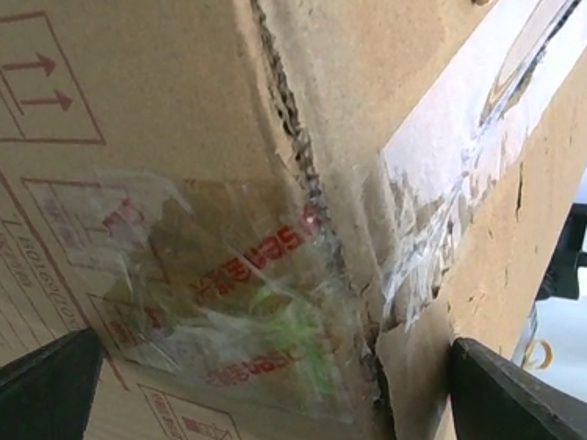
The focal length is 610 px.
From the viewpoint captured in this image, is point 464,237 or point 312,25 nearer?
point 312,25

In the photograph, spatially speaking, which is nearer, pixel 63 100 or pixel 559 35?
pixel 63 100

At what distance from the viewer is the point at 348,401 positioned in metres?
0.109

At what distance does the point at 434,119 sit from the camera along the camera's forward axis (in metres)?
0.124

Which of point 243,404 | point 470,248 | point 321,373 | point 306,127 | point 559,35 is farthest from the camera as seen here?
point 559,35

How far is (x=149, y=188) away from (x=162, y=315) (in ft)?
0.109

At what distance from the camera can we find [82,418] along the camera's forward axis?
134 millimetres

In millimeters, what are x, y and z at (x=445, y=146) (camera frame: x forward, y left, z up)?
(130, -32, 15)

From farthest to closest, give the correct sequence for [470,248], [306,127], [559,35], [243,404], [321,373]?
1. [559,35]
2. [470,248]
3. [243,404]
4. [321,373]
5. [306,127]

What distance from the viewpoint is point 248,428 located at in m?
0.135

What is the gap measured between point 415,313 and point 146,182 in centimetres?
5.9

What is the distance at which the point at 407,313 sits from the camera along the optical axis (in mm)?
120

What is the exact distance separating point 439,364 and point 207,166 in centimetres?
7.7

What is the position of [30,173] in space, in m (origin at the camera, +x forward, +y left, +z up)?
(0.119, 0.051, 0.009)

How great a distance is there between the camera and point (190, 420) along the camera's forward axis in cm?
14.9

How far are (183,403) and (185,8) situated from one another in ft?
0.317

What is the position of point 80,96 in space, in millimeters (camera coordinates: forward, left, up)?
(98, 34, 19)

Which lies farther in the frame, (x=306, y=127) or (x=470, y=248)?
(x=470, y=248)

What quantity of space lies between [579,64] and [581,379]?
1.162 meters

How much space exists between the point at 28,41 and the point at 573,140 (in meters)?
0.223

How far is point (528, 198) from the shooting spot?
0.200m

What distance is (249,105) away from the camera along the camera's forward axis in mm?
82

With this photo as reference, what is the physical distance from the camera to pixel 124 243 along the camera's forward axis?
0.116m
